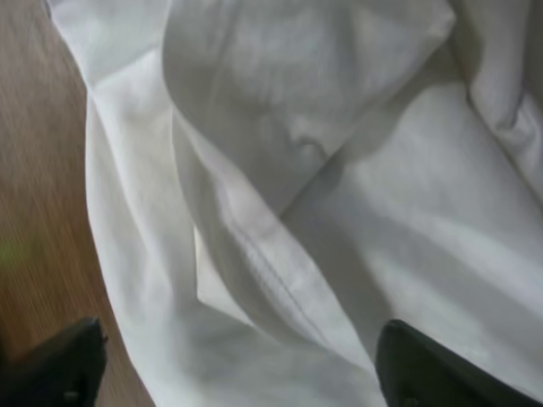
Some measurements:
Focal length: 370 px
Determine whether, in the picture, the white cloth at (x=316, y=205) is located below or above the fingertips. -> above
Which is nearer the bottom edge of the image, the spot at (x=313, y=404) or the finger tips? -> the spot at (x=313, y=404)
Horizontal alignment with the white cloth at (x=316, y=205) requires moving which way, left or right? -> right
